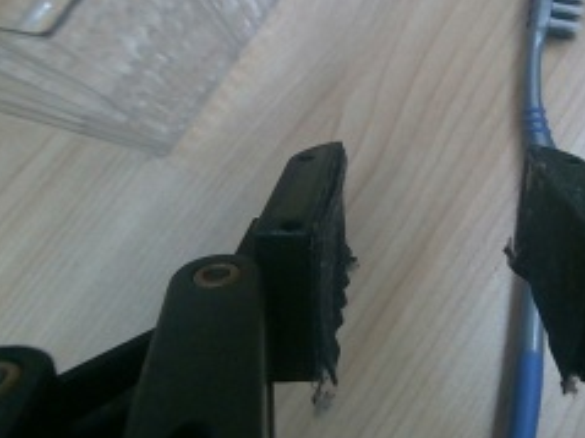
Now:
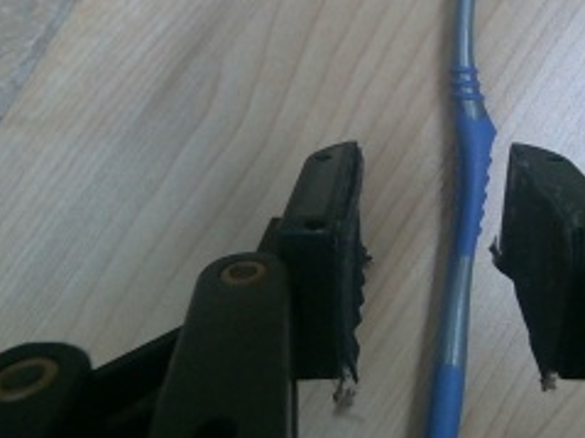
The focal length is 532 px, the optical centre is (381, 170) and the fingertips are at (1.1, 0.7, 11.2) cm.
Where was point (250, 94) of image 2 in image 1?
[364, 131]
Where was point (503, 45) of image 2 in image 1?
[563, 93]
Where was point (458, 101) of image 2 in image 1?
[530, 133]
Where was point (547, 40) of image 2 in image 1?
out of view
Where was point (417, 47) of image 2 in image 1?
[495, 95]
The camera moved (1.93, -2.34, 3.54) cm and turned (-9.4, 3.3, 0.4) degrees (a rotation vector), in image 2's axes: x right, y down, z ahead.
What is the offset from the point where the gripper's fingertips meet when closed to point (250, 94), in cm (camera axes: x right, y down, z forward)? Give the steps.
Same point in image 1: (364, 131)
Lens distortion: small
Corrected for the turn = (364, 131) rotated by (9.4, -3.3, -0.4) degrees = (332, 41)
Shift in x = 332 - 250 = 82 px
Pixels from centre = 332 - 381 = -49 px
Depth = (focal length * move right - pixels from centre * move ahead) / shift = (532 * 1.93 - (-49) * 3.54) / 82 = (1026.76 - (-173.46)) / 82 = 1200.22 / 82 = 14.6 cm
Right of the camera = (x - centre x) * depth / focal length = (250 - 381) * 14.6 / 532 = -3.6 cm
Down from the camera = (y - centre y) * depth / focal length = (94 - 170) * 14.6 / 532 = -2.1 cm
From the fingertips = (right, down, depth) - fingertips = (-3.6, -2.1, 14.6) - (1.1, 0.7, 11.2) = (-4.7, -2.8, 3.4) cm
Is that point where the fingertips would close? no
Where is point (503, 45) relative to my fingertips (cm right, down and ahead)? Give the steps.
Same point in image 1: (563, 93)
Lens distortion: small
Corrected for the turn = (563, 93) rotated by (9.4, -3.3, -0.4) degrees = (535, 2)
Shift in y = 2 - 45 = -43 px
Pixels from centre = 2 - 170 = -168 px
Depth = (focal length * move down - pixels from centre * move ahead) / shift = (532 * (-2.34) - (-168) * 3.54) / (-43) = (-1244.88 - (-594.72)) / (-43) = -650.16 / (-43) = 15.1 cm
Right of the camera = (x - centre x) * depth / focal length = (503 - 381) * 15.1 / 532 = 3.5 cm
Down from the camera = (y - centre y) * depth / focal length = (45 - 170) * 15.1 / 532 = -3.5 cm
From the fingertips = (right, down, depth) - fingertips = (3.5, -3.5, 15.1) - (1.1, 0.7, 11.2) = (2.4, -4.2, 3.9) cm
Is that point where the fingertips would close? no
